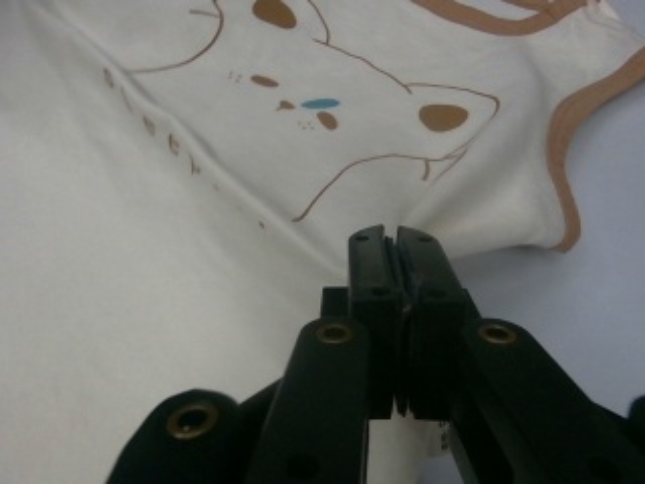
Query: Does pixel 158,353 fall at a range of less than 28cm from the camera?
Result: Yes.
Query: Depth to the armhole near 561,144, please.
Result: 18.1cm.
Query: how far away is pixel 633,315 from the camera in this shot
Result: 14.5cm.
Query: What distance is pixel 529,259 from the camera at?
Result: 15.7cm.
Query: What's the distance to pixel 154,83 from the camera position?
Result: 21.4cm.
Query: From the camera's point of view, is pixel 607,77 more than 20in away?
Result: No.
